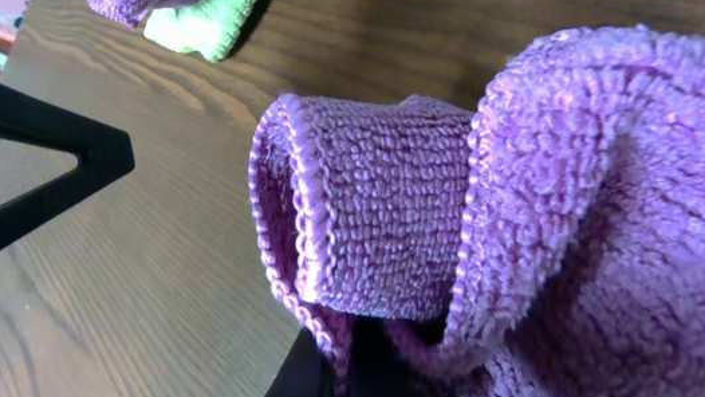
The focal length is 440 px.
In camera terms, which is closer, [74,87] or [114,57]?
[114,57]

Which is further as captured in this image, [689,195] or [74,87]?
[74,87]

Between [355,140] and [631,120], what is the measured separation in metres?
0.049

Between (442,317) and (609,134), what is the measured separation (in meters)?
0.047

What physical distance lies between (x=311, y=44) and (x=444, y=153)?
0.162 meters

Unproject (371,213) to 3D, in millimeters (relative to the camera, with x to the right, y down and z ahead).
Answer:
(3, 3, 77)

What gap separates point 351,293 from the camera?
0.078 m

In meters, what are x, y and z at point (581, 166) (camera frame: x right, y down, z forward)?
(0.041, -0.006, 0.079)

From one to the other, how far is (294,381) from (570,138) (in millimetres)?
62

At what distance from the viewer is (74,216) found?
33.5 cm

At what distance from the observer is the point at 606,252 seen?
0.307ft

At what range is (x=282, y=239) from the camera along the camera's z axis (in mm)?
94

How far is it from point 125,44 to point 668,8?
0.357 metres

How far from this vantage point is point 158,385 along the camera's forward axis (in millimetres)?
241

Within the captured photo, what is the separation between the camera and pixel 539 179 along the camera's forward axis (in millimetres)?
81

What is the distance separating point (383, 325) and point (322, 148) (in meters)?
0.038

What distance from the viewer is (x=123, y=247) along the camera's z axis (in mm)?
288

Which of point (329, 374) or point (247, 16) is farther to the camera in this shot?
point (247, 16)

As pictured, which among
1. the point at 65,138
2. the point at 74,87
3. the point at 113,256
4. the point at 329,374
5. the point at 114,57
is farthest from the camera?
the point at 74,87

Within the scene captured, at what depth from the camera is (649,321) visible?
9.1cm

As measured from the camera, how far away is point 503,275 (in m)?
0.083

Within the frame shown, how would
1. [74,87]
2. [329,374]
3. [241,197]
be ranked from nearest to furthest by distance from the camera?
[329,374], [241,197], [74,87]

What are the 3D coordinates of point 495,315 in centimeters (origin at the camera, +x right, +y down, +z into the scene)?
(2.7, 2.2, 8.4)
